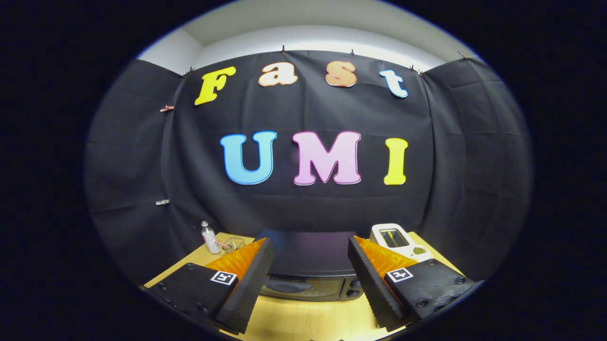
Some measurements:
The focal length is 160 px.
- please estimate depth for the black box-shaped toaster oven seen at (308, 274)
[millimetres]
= 265
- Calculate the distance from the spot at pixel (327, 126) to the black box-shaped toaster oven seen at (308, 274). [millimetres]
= 748
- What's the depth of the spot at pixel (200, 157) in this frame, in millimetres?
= 743
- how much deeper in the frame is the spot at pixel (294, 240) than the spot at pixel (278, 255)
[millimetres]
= 82
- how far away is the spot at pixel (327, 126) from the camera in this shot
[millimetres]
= 771
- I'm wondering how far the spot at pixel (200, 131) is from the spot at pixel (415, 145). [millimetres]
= 1338
